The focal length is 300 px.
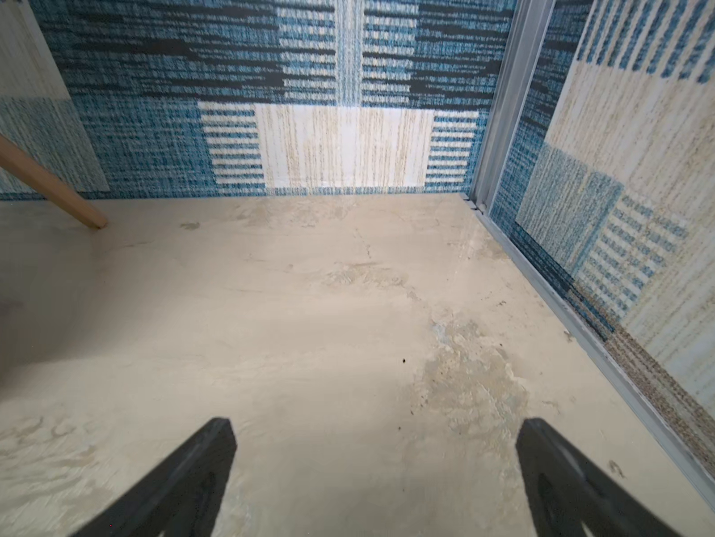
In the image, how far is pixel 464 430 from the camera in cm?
20.0

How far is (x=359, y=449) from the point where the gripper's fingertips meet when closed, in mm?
111

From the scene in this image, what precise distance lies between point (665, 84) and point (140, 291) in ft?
1.604

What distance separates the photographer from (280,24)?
367mm

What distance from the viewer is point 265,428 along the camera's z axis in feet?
0.656

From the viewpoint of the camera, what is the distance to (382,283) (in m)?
0.310

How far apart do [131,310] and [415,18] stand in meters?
0.435

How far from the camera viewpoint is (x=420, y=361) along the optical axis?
241mm

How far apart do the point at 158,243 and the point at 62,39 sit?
0.240 m

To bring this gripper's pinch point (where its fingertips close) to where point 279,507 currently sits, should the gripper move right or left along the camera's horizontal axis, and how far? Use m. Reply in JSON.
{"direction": "left", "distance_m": 0.049}

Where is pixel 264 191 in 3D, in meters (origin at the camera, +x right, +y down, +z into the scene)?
(-0.142, -0.112, 0.477)

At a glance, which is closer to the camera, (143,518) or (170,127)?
(143,518)

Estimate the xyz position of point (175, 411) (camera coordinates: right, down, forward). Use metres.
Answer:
(-0.120, 0.088, 0.208)

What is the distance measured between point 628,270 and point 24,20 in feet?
2.210

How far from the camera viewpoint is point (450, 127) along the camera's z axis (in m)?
0.450

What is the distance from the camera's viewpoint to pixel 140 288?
29.4cm

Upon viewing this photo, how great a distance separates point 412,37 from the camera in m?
0.384

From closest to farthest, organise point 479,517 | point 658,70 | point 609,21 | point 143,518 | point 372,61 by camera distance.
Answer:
point 143,518, point 479,517, point 658,70, point 609,21, point 372,61

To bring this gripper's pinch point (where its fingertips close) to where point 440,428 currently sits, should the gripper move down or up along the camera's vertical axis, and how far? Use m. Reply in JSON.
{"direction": "down", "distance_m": 0.051}

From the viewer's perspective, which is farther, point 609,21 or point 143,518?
point 609,21

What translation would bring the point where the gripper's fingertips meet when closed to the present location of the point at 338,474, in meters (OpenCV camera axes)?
(-0.017, 0.064, 0.085)

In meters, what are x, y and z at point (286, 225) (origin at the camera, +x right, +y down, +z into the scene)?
(-0.087, -0.050, 0.379)

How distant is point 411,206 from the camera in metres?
0.431

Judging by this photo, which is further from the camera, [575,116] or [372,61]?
[372,61]

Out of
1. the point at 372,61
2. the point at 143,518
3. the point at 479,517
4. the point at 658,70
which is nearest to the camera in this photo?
the point at 143,518

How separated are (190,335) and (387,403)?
16.7cm

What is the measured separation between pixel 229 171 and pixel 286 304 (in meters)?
0.265
